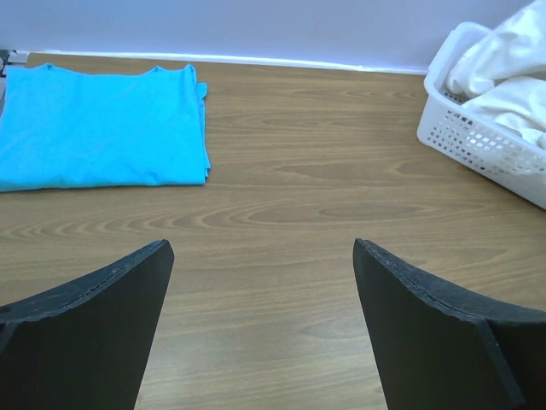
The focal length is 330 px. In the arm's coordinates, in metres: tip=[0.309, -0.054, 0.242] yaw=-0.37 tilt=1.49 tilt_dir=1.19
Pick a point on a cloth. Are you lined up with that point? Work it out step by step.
Cloth: pixel (77, 130)
Spot straight below the gripper: (235, 353)
Offset right in the picture ≈ -0.219 m
Offset up in the picture ≈ 0.253 m
Picture right, in the arm's axes = (cos(yaw), sin(yaw)) = (cos(-0.37), sin(-0.37)) = (0.932, -0.362)
Picture up, in the arm's axes = (-sin(yaw), cos(yaw)) = (0.362, 0.932)
Move = offset right · picture right + offset up · picture up = -0.219 · (0.932, -0.362) + 0.253 · (0.362, 0.932) = (-0.113, 0.315) m
Goal = tip + move = (0.309, -0.054) + (-0.113, 0.315) = (0.196, 0.261) m
Distance to move = √((-0.113)² + 0.315²) = 0.335 m
Lined up (within 0.02 m)? 0.335 ≥ 0.02, so no
